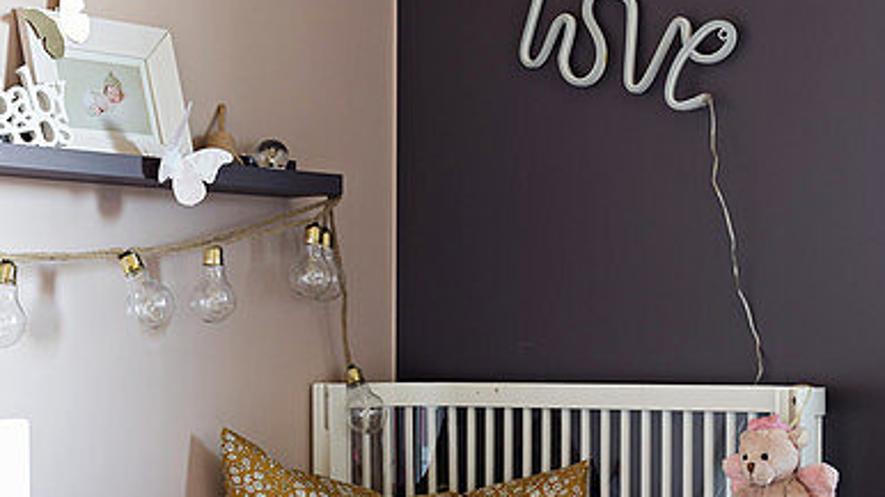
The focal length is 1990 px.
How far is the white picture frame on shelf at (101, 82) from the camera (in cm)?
284.6
